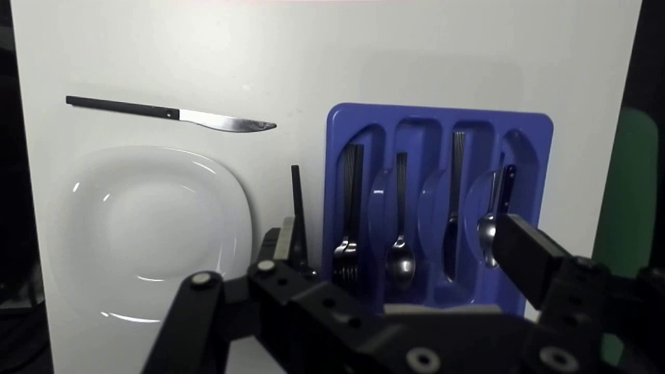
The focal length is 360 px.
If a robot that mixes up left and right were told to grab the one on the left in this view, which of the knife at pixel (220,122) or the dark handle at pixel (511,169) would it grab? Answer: The dark handle
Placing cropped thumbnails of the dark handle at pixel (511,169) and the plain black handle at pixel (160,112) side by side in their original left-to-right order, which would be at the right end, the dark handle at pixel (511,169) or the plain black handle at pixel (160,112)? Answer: The dark handle
